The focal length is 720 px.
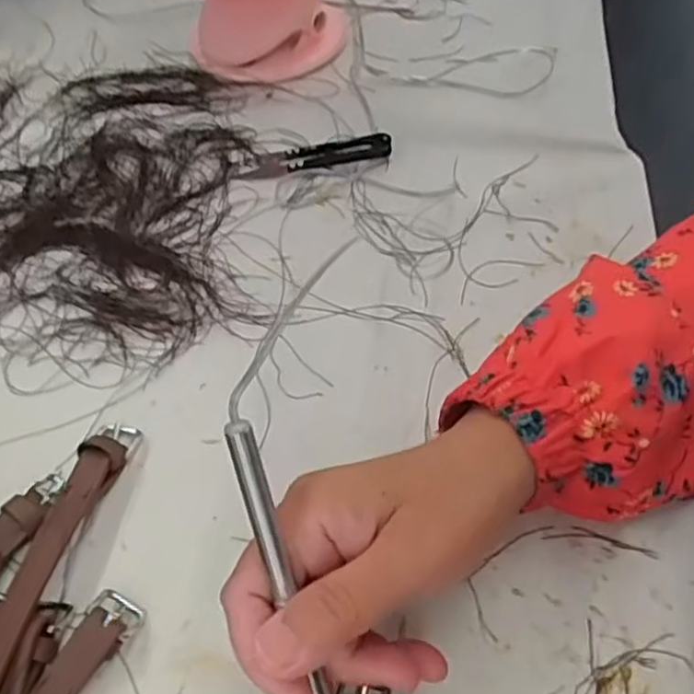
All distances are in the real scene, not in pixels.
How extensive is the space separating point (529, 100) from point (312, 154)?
157 millimetres

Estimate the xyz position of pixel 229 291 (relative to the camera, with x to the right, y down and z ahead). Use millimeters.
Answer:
(-65, -31, 403)

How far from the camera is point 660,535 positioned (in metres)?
0.322

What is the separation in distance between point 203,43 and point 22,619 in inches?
14.92

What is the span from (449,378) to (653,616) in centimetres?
14.9

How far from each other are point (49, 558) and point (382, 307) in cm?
20.9

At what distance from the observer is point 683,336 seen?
0.988 feet

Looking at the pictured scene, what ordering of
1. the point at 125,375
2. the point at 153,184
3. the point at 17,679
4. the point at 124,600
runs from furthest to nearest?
1. the point at 153,184
2. the point at 125,375
3. the point at 124,600
4. the point at 17,679

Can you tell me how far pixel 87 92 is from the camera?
19.26 inches

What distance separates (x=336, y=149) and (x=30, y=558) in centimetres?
29.8

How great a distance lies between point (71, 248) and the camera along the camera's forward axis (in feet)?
1.378

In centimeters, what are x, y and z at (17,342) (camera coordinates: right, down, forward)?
(-17.3, -0.2, 38.3)

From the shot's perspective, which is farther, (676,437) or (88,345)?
(88,345)

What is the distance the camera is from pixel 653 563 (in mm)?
317

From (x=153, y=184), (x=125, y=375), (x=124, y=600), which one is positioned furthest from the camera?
(x=153, y=184)

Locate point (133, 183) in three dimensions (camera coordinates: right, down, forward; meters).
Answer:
(-0.131, -0.100, 0.450)

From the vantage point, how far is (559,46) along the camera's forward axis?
1.700 ft

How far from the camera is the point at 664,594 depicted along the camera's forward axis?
308 mm

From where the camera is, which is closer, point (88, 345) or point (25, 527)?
point (25, 527)

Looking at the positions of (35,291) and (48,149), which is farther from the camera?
(48,149)

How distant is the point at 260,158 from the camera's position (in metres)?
0.470

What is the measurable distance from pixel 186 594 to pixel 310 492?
110 millimetres

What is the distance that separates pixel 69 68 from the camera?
0.492 m
